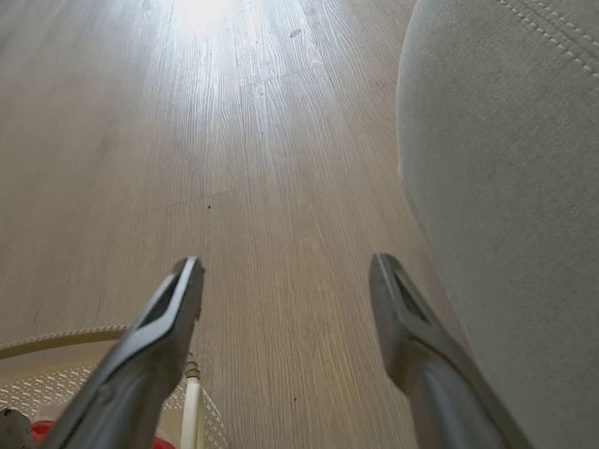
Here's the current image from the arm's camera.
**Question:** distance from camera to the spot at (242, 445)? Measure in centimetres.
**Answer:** 41.6 cm

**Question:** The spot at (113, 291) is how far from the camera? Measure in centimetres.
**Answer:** 56.4 cm

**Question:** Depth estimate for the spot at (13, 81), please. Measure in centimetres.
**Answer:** 106.7 cm

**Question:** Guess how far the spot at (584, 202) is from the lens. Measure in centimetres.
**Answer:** 16.6 cm

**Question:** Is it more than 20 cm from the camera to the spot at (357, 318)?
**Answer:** yes

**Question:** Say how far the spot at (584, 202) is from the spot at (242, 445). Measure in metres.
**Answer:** 0.375 m

